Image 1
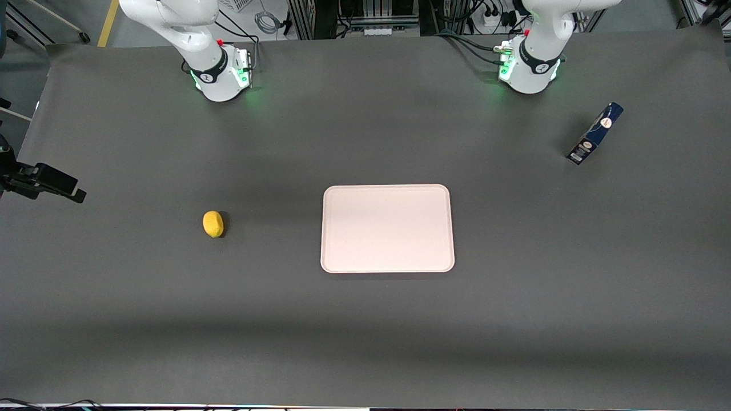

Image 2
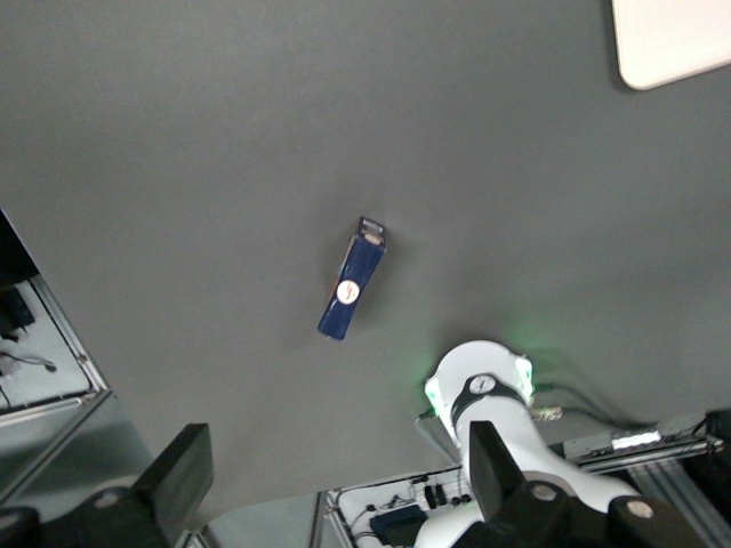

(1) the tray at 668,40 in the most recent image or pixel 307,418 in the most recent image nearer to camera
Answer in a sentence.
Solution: The tray at 668,40 in the most recent image is closer.
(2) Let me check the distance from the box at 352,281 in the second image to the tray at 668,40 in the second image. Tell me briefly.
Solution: About 21.1 inches.
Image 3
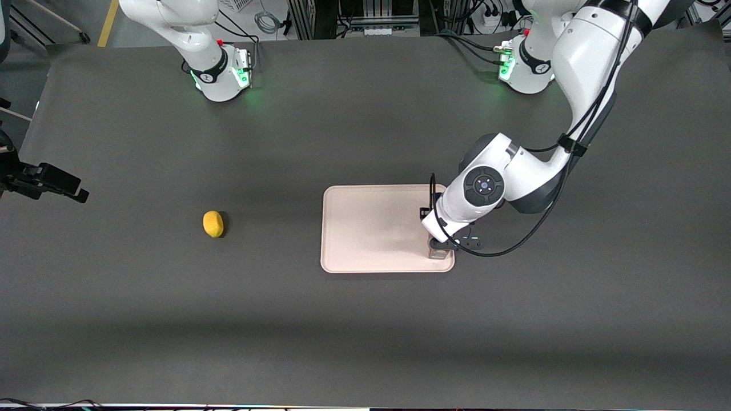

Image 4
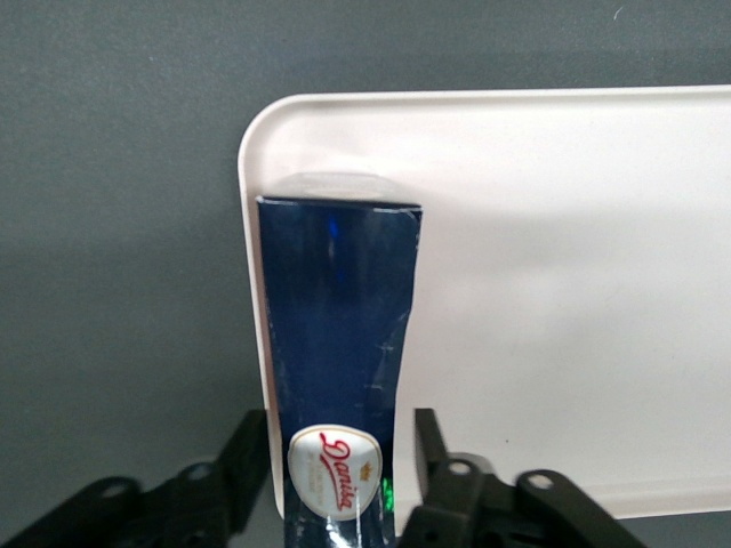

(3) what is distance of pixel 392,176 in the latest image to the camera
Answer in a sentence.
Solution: The depth is 8.9 inches.
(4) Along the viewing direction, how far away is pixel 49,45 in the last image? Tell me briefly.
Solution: Approximately 7.8 inches.
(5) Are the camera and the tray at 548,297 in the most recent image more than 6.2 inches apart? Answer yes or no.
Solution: yes
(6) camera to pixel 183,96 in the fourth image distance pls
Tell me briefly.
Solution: Close to 8.2 inches.
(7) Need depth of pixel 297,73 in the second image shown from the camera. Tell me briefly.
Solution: 24.7 inches from the camera.
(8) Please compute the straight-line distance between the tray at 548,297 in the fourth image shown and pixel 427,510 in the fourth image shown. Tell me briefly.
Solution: Roughly 7.5 inches in a straight line.
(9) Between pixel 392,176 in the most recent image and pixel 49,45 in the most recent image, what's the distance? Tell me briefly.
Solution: About 6.5 inches apart.
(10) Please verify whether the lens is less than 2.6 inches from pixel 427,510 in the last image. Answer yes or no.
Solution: no
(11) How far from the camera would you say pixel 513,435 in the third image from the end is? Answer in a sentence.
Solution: I'd estimate 21.6 inches.
